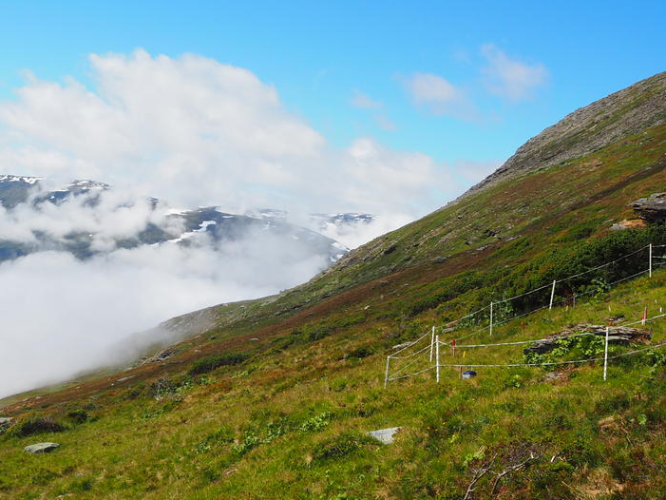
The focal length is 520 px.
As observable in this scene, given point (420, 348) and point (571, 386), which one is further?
point (420, 348)

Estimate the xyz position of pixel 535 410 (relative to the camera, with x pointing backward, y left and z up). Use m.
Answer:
(-14.24, -5.34, -4.23)

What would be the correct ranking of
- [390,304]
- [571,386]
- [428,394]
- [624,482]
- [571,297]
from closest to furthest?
[624,482]
[571,386]
[428,394]
[571,297]
[390,304]

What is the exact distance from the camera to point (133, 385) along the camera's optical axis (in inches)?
2505

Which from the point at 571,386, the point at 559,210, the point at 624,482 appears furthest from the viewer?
the point at 559,210

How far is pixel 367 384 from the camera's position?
2396cm

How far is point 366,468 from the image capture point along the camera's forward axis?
14.3 m

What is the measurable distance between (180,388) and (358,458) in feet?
113

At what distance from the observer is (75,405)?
5733 cm

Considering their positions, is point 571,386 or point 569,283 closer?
point 571,386

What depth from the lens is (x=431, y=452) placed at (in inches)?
546

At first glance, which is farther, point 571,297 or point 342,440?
point 571,297

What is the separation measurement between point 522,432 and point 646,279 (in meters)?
18.7

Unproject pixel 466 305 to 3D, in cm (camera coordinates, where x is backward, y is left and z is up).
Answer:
(-3789, -954, -394)

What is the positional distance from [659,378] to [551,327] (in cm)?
1069

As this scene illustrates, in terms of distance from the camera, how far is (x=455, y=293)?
46.1 meters

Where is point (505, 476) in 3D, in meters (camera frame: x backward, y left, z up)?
(-11.37, -3.63, -4.77)

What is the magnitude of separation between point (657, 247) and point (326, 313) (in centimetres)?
4731

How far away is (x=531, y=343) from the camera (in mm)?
20648

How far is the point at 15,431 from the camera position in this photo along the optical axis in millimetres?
38811

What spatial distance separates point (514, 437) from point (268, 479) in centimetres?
730

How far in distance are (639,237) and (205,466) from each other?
26.6m

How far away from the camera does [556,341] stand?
19.7 metres
